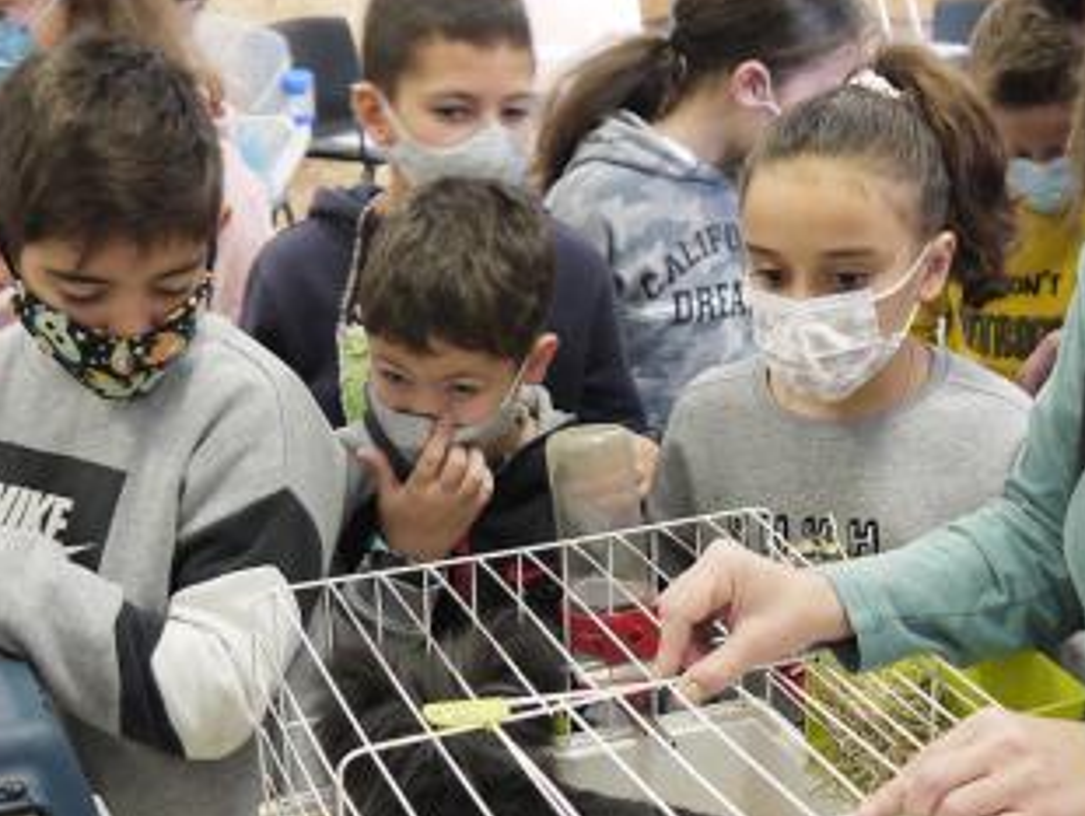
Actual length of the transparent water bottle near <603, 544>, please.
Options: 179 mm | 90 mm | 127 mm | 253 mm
179 mm
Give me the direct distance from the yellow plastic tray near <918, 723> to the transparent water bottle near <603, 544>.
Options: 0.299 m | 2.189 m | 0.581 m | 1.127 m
0.299 m
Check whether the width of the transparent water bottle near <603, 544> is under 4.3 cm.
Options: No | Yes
No
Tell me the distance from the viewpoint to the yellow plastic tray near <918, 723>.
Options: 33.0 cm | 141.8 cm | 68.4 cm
141.8 cm
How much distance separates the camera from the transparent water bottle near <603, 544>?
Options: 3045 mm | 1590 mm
1590 mm
